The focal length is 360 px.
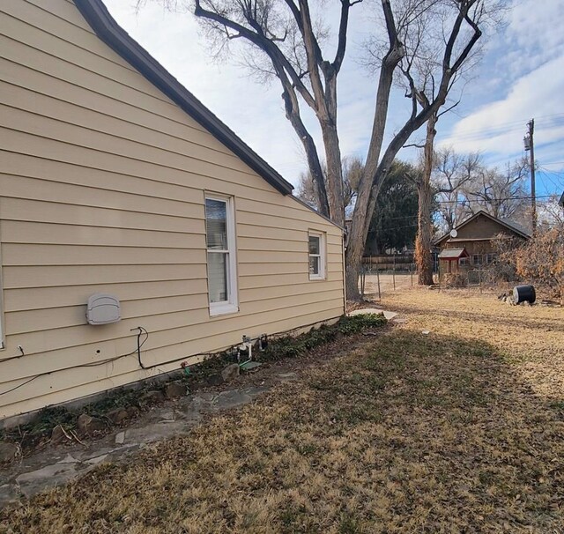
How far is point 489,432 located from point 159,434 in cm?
296

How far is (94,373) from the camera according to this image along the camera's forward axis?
3.55 meters

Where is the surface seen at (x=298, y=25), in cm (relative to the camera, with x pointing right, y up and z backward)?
(51, 751, -1103)

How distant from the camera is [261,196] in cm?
583

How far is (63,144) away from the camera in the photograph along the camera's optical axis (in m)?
3.36

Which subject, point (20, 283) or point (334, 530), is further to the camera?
point (20, 283)

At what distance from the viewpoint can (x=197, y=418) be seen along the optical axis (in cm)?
352

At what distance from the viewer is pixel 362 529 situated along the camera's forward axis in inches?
79.4

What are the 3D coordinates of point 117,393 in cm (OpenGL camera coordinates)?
(-172, -132, -371)

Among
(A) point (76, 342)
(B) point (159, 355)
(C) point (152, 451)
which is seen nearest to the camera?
(C) point (152, 451)

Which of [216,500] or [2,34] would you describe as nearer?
[216,500]

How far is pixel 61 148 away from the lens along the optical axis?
11.0ft

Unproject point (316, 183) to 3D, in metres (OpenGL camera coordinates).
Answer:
(1.23, 2.93, -12.51)

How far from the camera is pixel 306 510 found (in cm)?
218

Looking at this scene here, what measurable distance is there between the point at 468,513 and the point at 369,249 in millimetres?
34812

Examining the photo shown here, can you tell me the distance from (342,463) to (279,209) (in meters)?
4.42

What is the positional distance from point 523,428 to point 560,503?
1130 mm

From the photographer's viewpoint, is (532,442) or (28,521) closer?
(28,521)

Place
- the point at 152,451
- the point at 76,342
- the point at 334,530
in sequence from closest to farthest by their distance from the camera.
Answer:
the point at 334,530 → the point at 152,451 → the point at 76,342

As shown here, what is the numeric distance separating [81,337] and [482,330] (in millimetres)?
7780

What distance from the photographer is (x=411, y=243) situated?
35656mm

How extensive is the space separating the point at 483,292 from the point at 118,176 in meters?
15.4

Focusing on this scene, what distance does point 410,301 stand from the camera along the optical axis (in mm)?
13203
